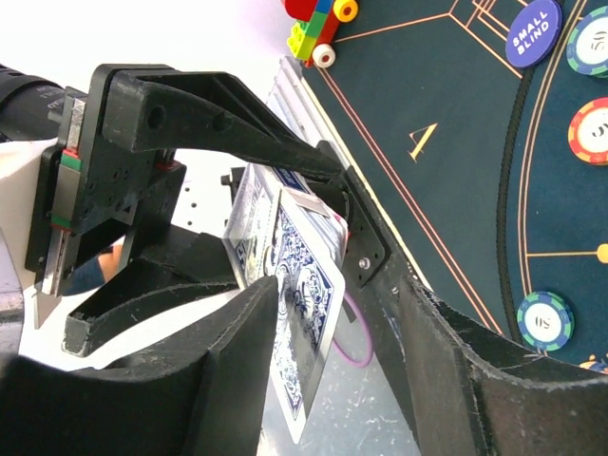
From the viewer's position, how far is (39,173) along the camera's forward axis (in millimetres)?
145

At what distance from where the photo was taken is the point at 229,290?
0.748 feet

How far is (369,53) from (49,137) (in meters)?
0.389

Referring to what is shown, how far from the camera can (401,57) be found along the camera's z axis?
1.397 feet

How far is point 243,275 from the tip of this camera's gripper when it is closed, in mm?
74

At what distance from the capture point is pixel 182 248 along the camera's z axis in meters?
0.231

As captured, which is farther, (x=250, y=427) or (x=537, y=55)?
(x=537, y=55)

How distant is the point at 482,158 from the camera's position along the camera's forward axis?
13.31 inches

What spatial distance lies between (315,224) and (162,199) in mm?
111

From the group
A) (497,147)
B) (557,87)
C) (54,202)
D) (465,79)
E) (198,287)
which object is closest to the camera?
(54,202)

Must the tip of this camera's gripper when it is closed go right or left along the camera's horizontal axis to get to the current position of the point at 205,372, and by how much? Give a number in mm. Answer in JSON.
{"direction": "left", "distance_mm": 27}

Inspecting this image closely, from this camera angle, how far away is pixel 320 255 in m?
0.137

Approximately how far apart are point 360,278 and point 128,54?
0.440 metres

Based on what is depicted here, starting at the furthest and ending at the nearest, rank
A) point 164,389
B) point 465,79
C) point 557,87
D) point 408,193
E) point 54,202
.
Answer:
1. point 408,193
2. point 465,79
3. point 557,87
4. point 54,202
5. point 164,389

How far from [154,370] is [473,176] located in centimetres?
33.5

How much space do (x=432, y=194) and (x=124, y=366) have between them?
35.8 centimetres

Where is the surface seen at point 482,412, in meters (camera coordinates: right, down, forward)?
(0.027, 0.028, 0.060)

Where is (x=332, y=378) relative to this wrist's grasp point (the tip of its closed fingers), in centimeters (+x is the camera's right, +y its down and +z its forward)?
(2.8, 17.2, 39.7)

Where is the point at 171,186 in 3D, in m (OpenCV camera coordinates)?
(-0.071, -0.022, 0.229)

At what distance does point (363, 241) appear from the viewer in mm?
476

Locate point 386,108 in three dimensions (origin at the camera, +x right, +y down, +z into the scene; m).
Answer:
(0.091, -0.131, 0.450)

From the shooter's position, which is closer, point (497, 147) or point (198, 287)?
point (198, 287)

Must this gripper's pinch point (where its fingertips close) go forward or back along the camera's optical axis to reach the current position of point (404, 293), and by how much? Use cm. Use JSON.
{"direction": "back", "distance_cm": 1.8}

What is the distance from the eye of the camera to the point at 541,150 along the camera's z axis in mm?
290

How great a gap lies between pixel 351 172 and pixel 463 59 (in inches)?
7.53

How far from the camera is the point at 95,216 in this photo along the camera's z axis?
0.164 meters

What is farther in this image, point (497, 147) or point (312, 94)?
point (312, 94)
